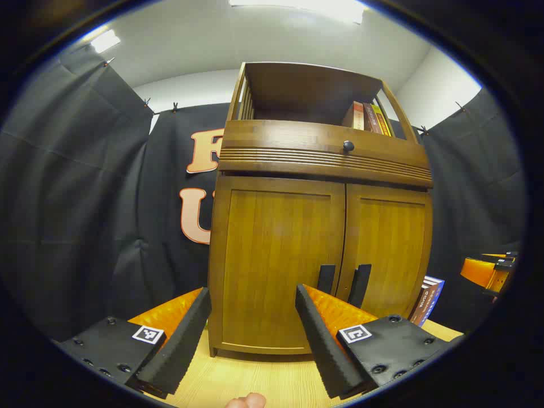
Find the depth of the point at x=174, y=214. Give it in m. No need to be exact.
Maybe 0.90 m.
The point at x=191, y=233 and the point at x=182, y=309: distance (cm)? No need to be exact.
Just about 83 cm.
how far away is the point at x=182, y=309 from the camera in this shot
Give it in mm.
97 mm or so.
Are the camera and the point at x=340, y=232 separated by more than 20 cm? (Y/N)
Y
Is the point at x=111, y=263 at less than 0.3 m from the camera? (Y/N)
N
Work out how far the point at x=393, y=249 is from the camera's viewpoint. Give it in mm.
336 mm.
